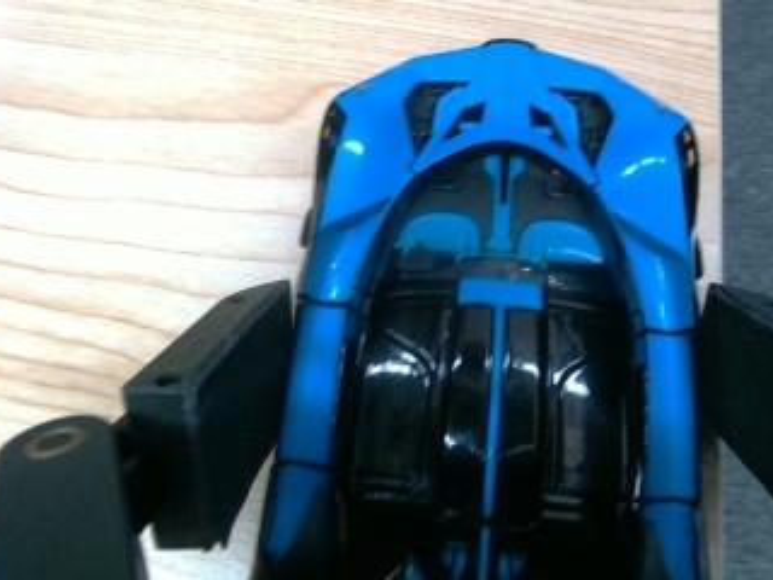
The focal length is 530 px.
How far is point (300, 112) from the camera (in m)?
0.123
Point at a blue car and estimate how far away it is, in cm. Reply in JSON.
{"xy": [486, 457], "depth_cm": 7.0}
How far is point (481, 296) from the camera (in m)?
0.077
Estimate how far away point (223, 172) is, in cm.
11.9
